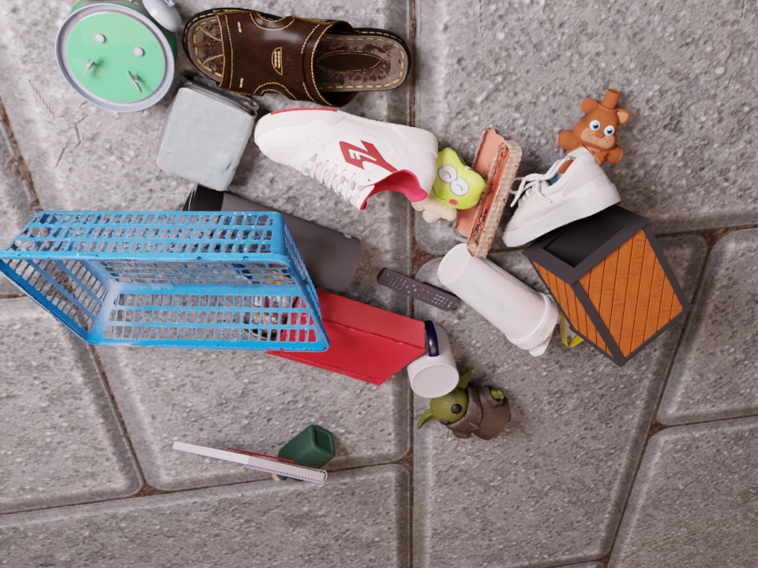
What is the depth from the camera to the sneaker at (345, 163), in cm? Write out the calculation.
Edge pixels: (254, 137), (434, 178)
Real size parallel to the image plane ≈ 23.5 cm
Apparent size = √((434 - 254)² + (178 - 137)²) = 185 px
Focal length ≈ 720 px
Depth = focal length × real size / apparent size = 720 × 23.5 / 185 = 91.5 cm
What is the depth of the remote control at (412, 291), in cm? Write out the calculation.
Edge pixels: (378, 274), (456, 304)
Real size parallel to the image plane ≈ 13.3 cm
Apparent size = √((456 - 378)² + (304 - 274)²) = 84 px
Depth = focal length × real size / apparent size = 720 × 13.3 / 84 = 114.0 cm
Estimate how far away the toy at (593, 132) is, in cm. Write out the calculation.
Edge pixels: (619, 91), (592, 154)
Real size parallel to the image plane ≈ 9.4 cm
Apparent size = √((619 - 592)² + (154 - 91)²) = 69 px
Depth = focal length × real size / apparent size = 720 × 9.4 / 69 = 98.1 cm
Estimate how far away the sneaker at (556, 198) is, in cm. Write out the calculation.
Edge pixels: (502, 239), (615, 185)
Real size parallel to the image plane ≈ 17.1 cm
Apparent size = √((615 - 502)² + (239 - 185)²) = 125 px
Depth = focal length × real size / apparent size = 720 × 17.1 / 125 = 98.5 cm
